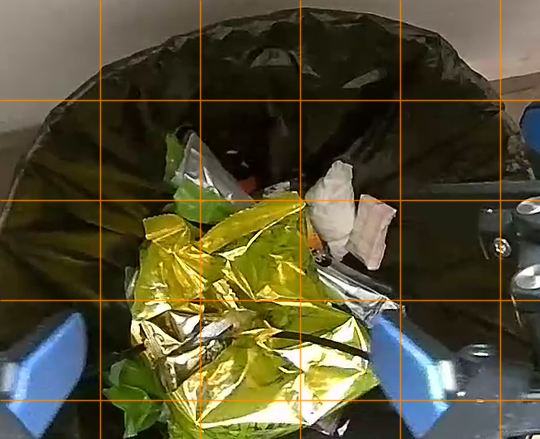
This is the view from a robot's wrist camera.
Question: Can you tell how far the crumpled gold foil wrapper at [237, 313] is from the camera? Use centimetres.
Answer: 34.6 cm

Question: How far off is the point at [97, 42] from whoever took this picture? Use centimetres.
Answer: 33.7 cm

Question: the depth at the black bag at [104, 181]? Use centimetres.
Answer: 28.4 cm

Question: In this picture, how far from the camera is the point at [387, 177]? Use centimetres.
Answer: 38.2 cm

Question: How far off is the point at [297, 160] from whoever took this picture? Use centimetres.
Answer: 37.6 cm

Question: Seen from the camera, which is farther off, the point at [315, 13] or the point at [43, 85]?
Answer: The point at [43, 85]

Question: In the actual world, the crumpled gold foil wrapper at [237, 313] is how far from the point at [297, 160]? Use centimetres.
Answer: 10.0 cm

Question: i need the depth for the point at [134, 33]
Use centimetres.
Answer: 34.0 cm

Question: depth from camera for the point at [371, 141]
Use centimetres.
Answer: 36.4 cm

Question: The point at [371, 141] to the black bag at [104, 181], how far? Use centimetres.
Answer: 16.3 cm

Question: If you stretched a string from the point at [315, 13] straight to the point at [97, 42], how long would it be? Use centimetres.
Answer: 14.0 cm

